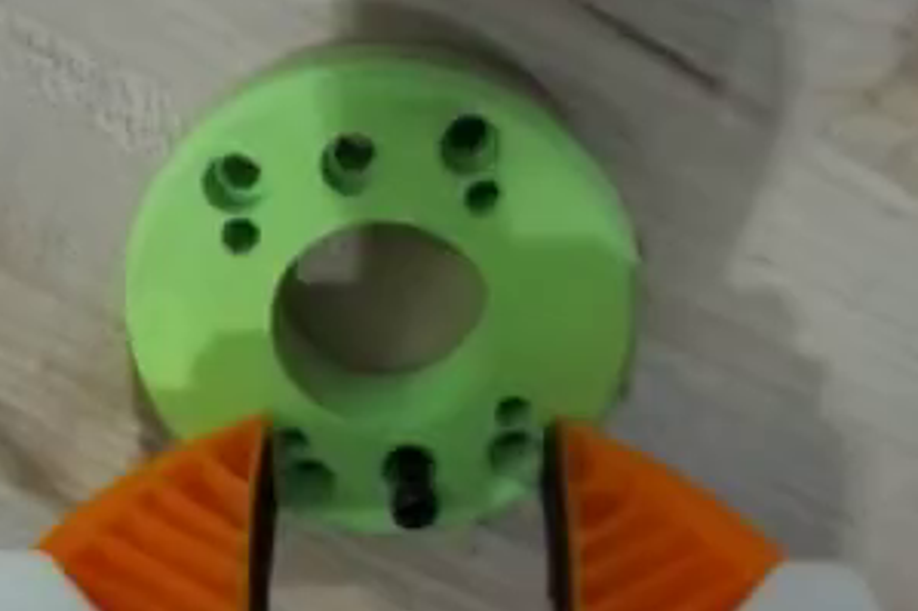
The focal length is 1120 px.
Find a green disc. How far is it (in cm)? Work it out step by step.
Position in the image: (382, 139)
Opposite edges: (179, 148), (576, 416)
Span in the image = √((576 − 179)² + (416 − 148)²) = 479 px
Real span ≈ 8.1 cm
Depth = focal length × real span ÷ span in the image = 1120 × 8.1 ÷ 479 = 18.9 cm
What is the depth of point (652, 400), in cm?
21.9
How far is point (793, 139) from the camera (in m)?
0.195
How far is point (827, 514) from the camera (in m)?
0.230
